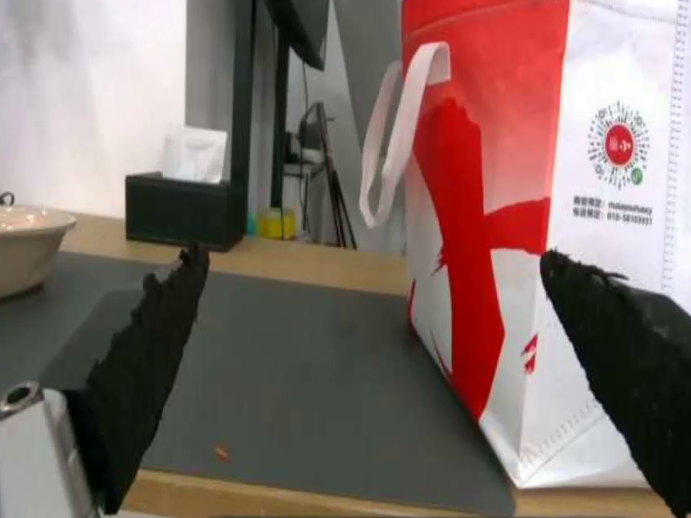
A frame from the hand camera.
What is the distance between the camera and the bag at 568,209? Tell me briefly.

Its depth is about 26.8 cm.

Need the farther of the surface at 444,193 and the bowl at 0,250 from the camera. Tell me briefly.

The farther one is the bowl at 0,250.

When you look at this photo, can you tell me which of the two, the surface at 481,357 or the surface at 642,385, is positioned farther away from the camera that took it? Tell me briefly.

The surface at 481,357.

Is the surface at 22,1 in front of the surface at 439,472, as seen from the camera?

no

does the surface at 454,506 sit closer to the lens than the surface at 218,105 does

yes

